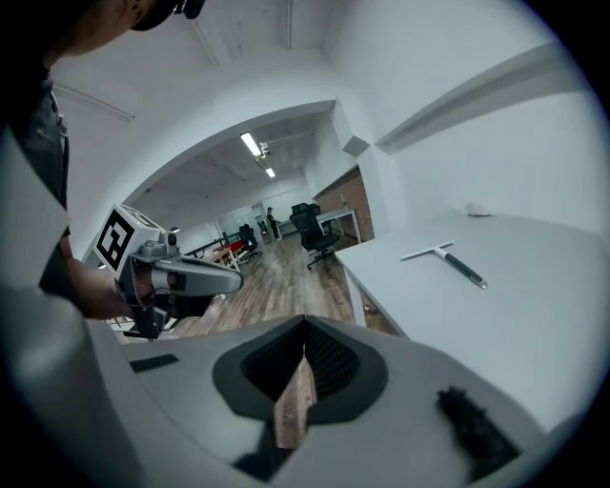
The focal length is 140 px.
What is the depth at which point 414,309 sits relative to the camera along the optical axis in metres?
0.271

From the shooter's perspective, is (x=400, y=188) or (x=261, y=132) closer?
(x=400, y=188)

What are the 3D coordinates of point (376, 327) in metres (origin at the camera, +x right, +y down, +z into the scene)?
(0.562, 0.658, 0.999)

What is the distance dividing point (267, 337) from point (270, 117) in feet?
6.415

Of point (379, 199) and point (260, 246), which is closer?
point (379, 199)

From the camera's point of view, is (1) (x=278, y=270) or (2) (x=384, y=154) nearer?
(2) (x=384, y=154)

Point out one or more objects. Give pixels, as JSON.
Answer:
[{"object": "squeegee", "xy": [446, 259]}]

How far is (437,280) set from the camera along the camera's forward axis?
31.2cm

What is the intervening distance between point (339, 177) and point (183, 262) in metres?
2.954

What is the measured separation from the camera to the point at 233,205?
5272 millimetres

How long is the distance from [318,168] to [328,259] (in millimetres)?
2702

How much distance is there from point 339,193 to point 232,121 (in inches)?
101.34

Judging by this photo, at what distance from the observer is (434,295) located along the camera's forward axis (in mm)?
275

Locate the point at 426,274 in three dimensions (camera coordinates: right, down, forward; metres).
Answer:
(0.359, 0.086, 0.356)

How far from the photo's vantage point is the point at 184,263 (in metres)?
0.157

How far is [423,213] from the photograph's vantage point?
1.126m

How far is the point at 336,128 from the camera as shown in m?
1.485

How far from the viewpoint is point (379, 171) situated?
1.319m
